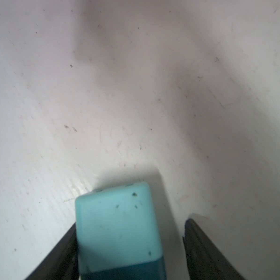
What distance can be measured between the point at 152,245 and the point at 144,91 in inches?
3.36

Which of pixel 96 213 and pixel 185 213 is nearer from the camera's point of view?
pixel 96 213

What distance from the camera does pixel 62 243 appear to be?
73mm

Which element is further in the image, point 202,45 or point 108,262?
point 202,45

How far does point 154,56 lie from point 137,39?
0.018m

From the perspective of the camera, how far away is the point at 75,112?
0.109 meters

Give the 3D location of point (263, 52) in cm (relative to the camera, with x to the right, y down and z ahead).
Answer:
(8.7, -5.8, 11.3)

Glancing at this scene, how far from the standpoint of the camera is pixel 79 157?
10.4cm

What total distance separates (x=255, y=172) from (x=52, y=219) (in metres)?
0.132

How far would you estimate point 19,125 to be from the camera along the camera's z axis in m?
0.108

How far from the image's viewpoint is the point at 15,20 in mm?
120

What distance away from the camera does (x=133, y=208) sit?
0.248 feet

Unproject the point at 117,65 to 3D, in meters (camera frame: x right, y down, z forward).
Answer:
(-0.017, -0.051, 0.113)

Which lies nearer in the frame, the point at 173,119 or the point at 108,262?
the point at 108,262

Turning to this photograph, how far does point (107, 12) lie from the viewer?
4.70 inches

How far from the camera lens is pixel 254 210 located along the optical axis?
99mm

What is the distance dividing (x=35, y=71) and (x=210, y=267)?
0.151m

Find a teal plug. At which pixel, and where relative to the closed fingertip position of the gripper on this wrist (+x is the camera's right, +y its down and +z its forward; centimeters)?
(117,218), offset (-0.6, -1.4, -2.0)
